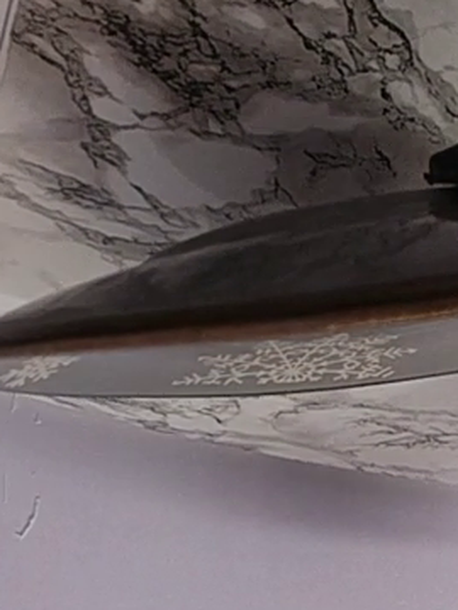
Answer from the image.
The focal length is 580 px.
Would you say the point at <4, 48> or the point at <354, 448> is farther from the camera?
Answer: the point at <354, 448>
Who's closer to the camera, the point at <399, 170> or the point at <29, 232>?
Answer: the point at <399, 170>
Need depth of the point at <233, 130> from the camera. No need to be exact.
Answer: 19 centimetres
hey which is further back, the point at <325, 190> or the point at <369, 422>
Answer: the point at <369, 422>
